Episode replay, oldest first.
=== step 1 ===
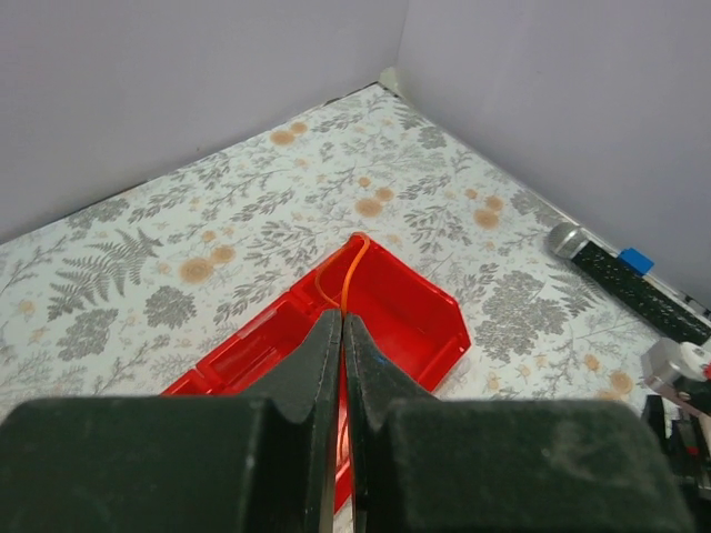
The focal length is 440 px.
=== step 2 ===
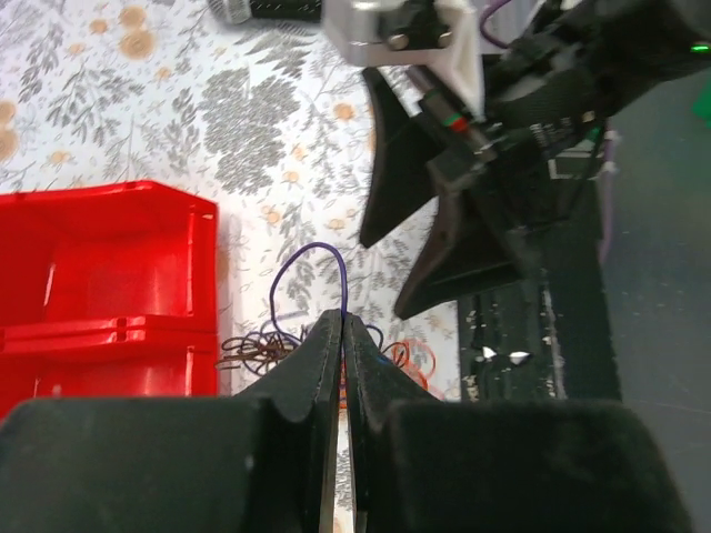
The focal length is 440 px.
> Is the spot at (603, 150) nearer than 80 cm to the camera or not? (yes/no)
yes
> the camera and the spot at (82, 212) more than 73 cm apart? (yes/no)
no
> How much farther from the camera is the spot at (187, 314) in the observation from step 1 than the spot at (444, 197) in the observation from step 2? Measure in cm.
32.5 cm
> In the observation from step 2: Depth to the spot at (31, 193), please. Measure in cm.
34.8 cm
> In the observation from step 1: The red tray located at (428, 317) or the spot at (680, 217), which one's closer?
the red tray located at (428, 317)
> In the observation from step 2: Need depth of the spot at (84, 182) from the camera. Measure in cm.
43.6 cm
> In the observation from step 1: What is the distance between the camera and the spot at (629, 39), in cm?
54.8 cm
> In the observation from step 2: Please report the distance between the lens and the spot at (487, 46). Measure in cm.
49.1 cm
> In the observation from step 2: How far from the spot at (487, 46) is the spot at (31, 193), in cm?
47.9 cm
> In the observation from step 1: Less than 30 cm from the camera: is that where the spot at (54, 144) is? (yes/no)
no
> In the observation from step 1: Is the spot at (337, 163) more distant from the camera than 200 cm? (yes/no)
no
